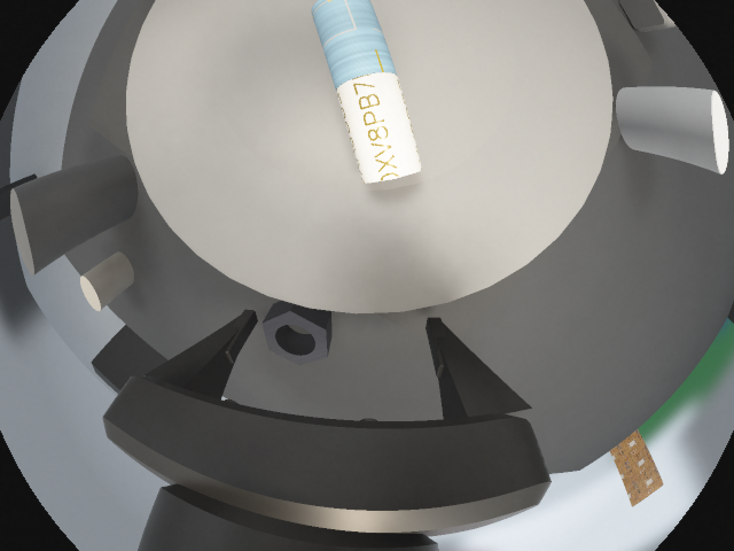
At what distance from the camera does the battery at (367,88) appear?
2.3 inches
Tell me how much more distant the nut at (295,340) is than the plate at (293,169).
1.6 inches
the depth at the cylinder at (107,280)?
3.8 inches
